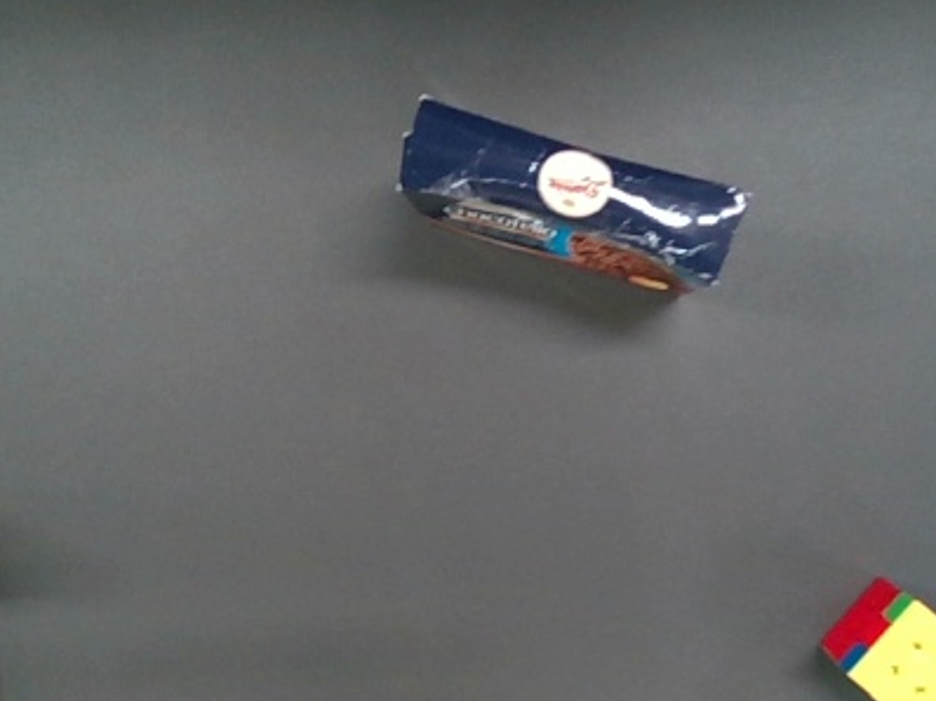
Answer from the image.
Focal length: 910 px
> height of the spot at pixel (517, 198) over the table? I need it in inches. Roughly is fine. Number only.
5
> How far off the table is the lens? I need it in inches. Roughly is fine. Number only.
21
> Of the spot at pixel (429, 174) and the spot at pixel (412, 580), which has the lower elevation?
spot at pixel (412, 580)
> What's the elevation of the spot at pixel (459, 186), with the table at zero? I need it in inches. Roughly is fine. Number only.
5
